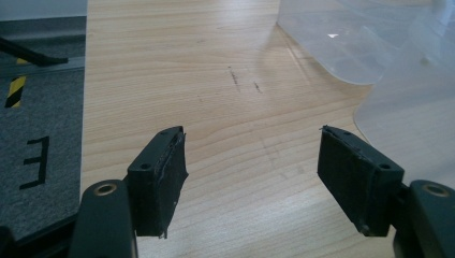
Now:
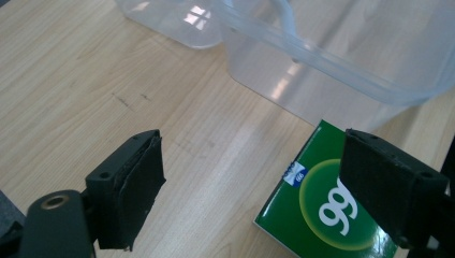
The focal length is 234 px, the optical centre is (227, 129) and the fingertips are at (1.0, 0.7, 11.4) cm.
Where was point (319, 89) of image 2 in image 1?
out of view
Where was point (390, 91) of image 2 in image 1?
out of view
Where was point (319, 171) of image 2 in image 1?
out of view
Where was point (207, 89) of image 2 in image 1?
[323, 118]
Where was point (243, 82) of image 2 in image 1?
[365, 134]
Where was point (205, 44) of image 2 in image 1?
[348, 79]
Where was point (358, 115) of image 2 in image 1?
out of view
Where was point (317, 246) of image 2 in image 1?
out of view
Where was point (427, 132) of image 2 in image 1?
out of view
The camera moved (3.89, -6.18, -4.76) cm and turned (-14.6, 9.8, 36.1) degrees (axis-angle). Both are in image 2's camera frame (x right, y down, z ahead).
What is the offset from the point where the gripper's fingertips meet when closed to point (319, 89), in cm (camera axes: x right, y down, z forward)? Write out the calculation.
Match in image 1: out of view, so can't triangulate
Estimated depth ≈ 21.0 cm
Right of the camera = (x - centre x) × depth / focal length = (319 - 227) × 21.0 / 234 = 8.3 cm
Down from the camera = (y - centre y) × depth / focal length = (89 - 129) × 21.0 / 234 = -3.6 cm
Offset = (right, down, depth) - fingertips = (8.3, -3.6, 21.0) - (1.0, 0.7, 11.4) = (7.3, -4.3, 9.6) cm
Between the fingers? no
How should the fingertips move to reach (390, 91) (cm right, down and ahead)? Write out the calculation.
Match in image 1: out of view, so can't triangulate
Estimated depth ≈ 15.0 cm
Right of the camera = (x - centre x) × depth / focal length = (390 - 227) × 15.0 / 234 = 10.4 cm
Down from the camera = (y - centre y) × depth / focal length = (91 - 129) × 15.0 / 234 = -2.4 cm
Offset = (right, down, depth) - fingertips = (10.4, -2.4, 15.0) - (1.0, 0.7, 11.4) = (9.4, -3.1, 3.6) cm
Between the fingers? no
